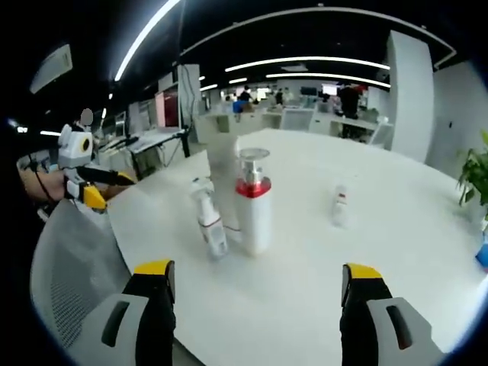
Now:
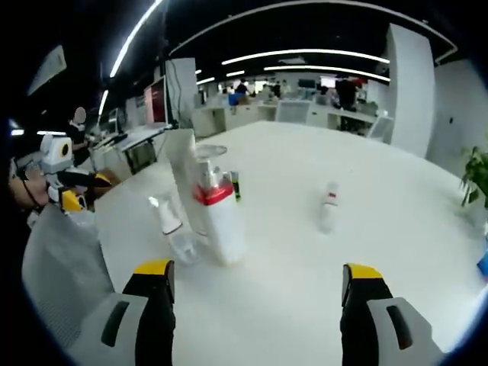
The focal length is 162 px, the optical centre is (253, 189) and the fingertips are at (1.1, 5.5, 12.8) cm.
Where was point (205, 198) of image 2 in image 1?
[250, 192]
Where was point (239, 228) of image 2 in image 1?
[269, 222]
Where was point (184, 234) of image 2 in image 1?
[221, 227]
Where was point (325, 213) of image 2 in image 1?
[338, 210]
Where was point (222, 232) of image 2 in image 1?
[257, 225]
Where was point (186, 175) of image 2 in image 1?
[227, 173]
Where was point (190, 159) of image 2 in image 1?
[232, 159]
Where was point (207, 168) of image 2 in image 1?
[252, 167]
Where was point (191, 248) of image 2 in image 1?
[224, 241]
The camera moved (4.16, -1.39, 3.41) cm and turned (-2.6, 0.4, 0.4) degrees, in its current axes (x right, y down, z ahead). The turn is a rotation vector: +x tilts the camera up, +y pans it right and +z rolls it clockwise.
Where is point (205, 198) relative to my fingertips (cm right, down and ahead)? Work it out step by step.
Match in image 1: (250, 192)
Lens distortion: small
With the camera's turn undone = (250, 192) rotated by (2.6, -0.4, -0.4) degrees = (249, 185)
Disparity in x = 249 - 205 = 44 px
Pixels from centre = 249 - 253 = -4 px
Depth = (focal length · move right - pixels from centre · move ahead) / disparity = (162 · 4.16 - (-4) · 3.41) / 44 = (673.92 - (-13.64)) / 44 = 687.56 / 44 = 15.6 cm
Right of the camera ≈ -4.8 cm
Down from the camera ≈ 0.9 cm
From the fingertips = (right, down, depth) - fingertips = (-4.8, 0.9, 15.6) - (1.1, 5.5, 12.8) = (-5.9, -4.6, 2.8) cm
Between the fingers? no
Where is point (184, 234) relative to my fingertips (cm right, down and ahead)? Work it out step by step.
Match in image 1: (221, 227)
Lens distortion: too large to triangulate
Depth ≈ 19.1 cm
Right of the camera ≈ -8.9 cm
Down from the camera ≈ 5.8 cm
From the fingertips = (right, down, depth) - fingertips = (-8.9, 5.8, 19.1) - (1.1, 5.5, 12.8) = (-10.0, 0.3, 6.3) cm
Between the fingers? no
